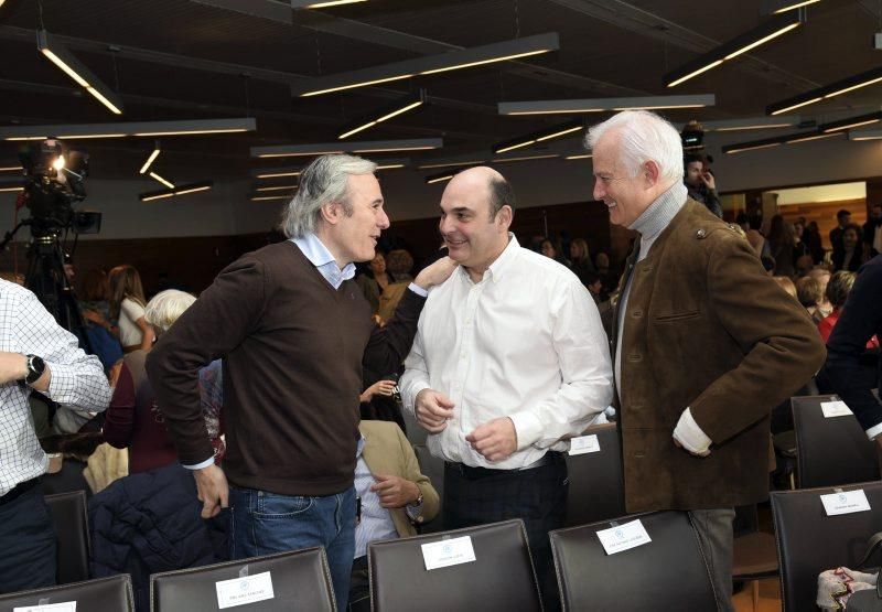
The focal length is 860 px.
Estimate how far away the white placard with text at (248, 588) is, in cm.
180.8
